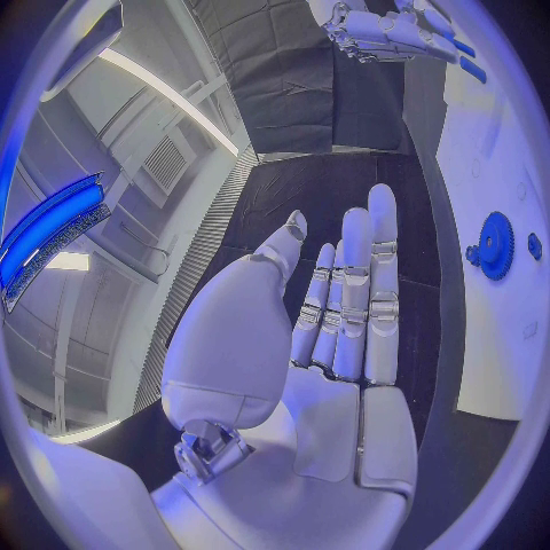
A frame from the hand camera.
<question>i need the depth for the spot at pixel (x=384, y=180)</question>
<answer>about 0.798 meters</answer>
<question>Camera distance of the spot at pixel (x=213, y=133)?</question>
<answer>about 1.412 meters</answer>
<question>Less than 2 meters between the lens and the spot at pixel (x=281, y=155)?</question>
<answer>yes</answer>
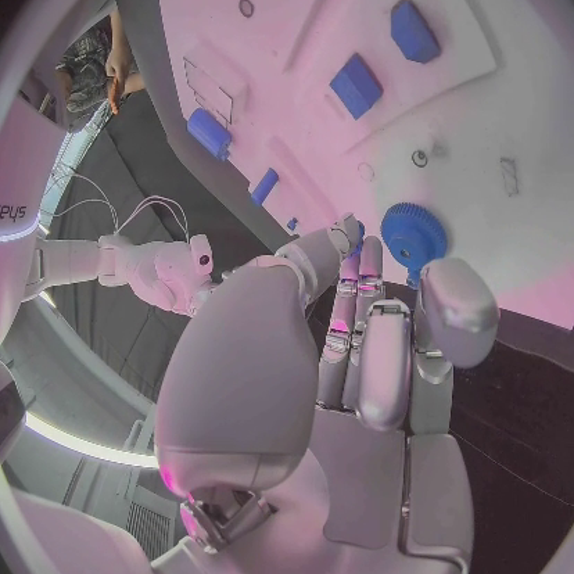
<question>i need the depth for the gear at (x=413, y=230)</question>
<answer>about 0.127 meters</answer>
<question>Camera distance of the spot at pixel (x=226, y=165)?</question>
<answer>about 0.349 meters</answer>
<question>Less than 0.07 meters between the lens and the spot at pixel (x=368, y=194)?</question>
<answer>no</answer>
